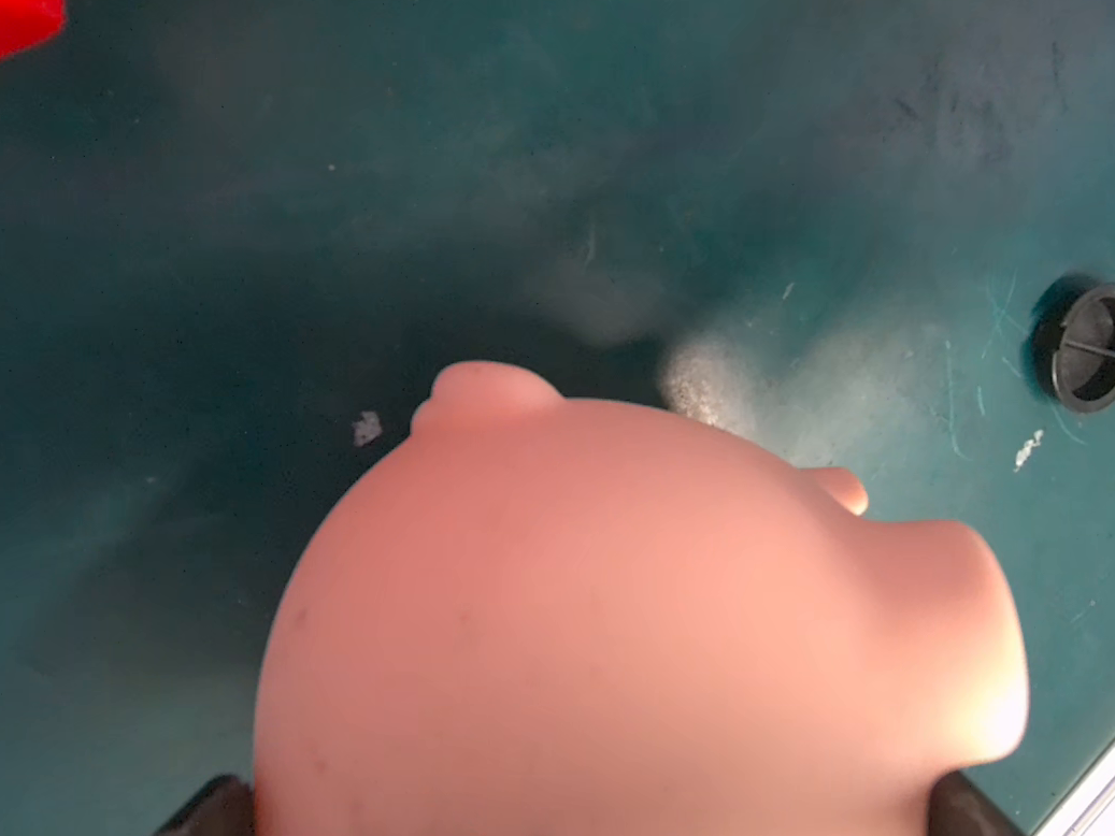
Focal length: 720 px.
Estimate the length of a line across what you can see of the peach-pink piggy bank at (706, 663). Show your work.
Real size ~ 9.8 cm
Endpoints: (265, 663), (1024, 663)
Size in pixels = 1024 - 265 = 759 px
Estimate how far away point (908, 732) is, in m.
0.08
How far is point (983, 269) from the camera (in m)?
0.19
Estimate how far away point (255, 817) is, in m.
0.09
